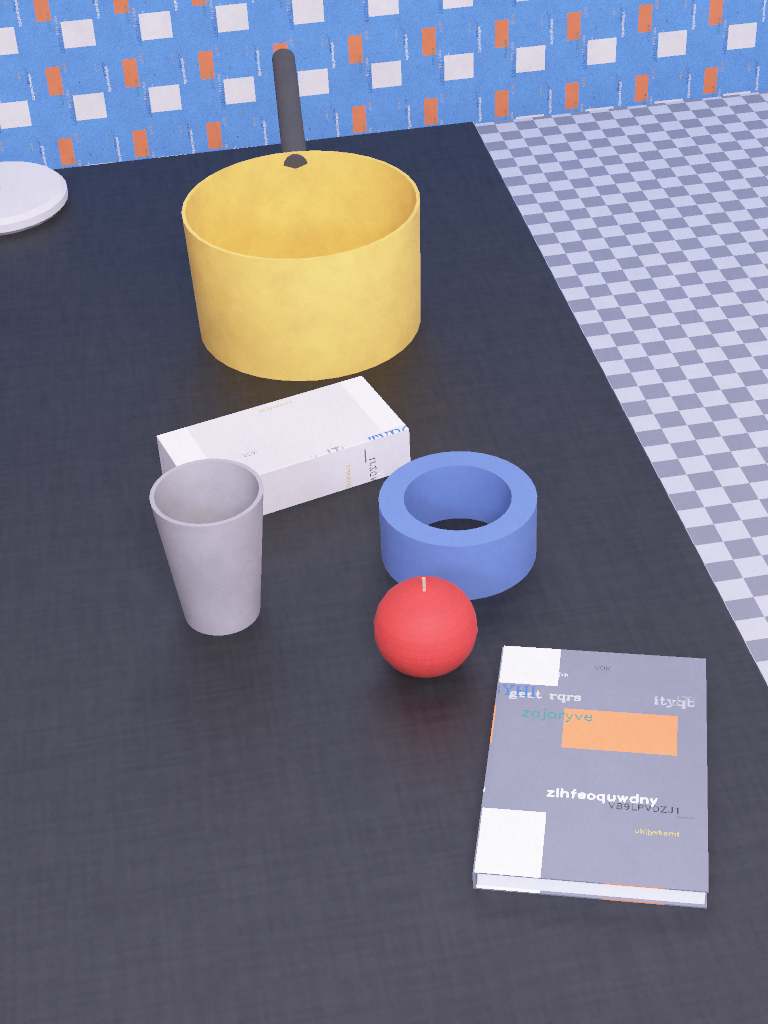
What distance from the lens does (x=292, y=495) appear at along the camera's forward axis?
1.241 meters

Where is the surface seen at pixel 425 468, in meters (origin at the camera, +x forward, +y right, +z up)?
(1.197, 0.030, 0.031)

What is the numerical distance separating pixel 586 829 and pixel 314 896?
16.2 centimetres

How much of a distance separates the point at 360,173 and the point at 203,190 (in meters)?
0.141

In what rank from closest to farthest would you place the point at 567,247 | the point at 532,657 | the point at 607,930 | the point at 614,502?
the point at 607,930 → the point at 532,657 → the point at 614,502 → the point at 567,247

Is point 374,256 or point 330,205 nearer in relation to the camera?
point 374,256

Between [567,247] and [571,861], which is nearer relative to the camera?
[571,861]

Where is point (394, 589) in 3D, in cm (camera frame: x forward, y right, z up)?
(107.7, 0.7, -5.0)

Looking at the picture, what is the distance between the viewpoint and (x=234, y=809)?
39.64 inches

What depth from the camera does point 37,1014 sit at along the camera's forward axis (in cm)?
89.5

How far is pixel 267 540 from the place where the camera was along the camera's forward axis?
47.86 inches

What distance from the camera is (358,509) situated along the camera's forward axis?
124.1 cm

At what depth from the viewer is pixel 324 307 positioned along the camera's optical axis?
1.343 meters

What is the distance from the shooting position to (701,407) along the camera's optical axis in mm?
2834

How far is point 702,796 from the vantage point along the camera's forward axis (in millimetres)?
980

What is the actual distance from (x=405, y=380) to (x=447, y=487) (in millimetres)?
195

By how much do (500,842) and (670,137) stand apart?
9.723ft

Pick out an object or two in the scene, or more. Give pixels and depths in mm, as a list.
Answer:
- pot [304, 219]: 1507 mm
